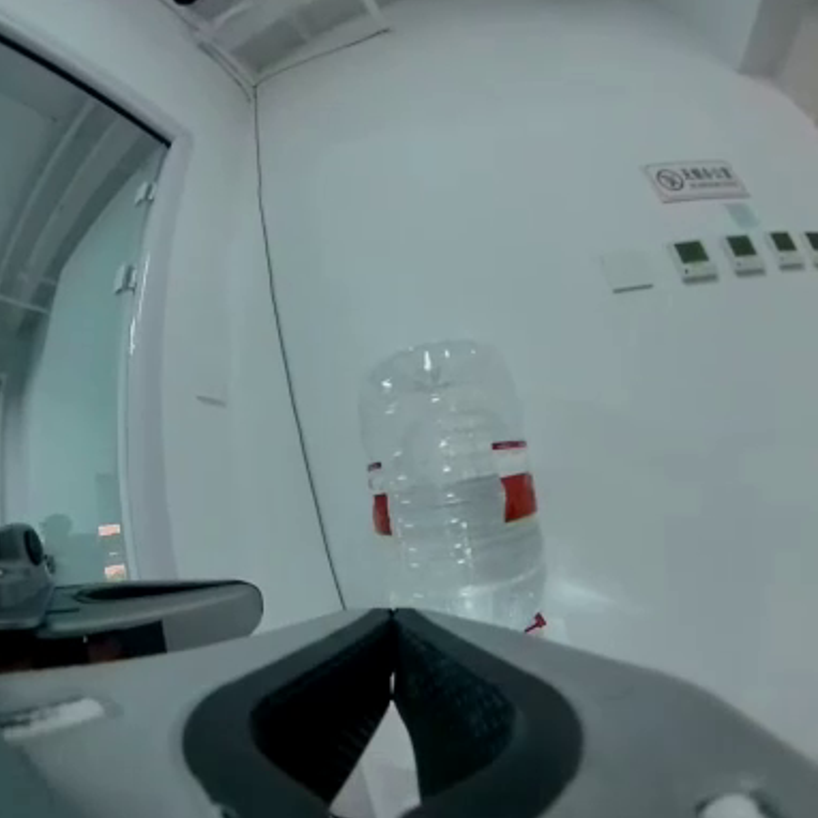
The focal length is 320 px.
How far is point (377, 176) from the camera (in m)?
0.749
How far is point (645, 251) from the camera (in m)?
0.510
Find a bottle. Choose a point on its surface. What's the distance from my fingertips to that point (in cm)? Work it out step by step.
Where the fingertips would meet: at (370, 594), depth ≈ 10.7 cm
Bottle: at (440, 405), depth ≈ 42.3 cm
Ahead = object depth − fingertip depth = 42.3 − 10.7 = 31.6 cm
Right of the fingertips ≈ 7.3 cm
Down from the fingertips ≈ -10.4 cm
Straight-line distance = √(ahead² + right² + down²) = √(31.6² + 7.3² + (-10.4)²) = 34.1 cm
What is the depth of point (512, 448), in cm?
41.9
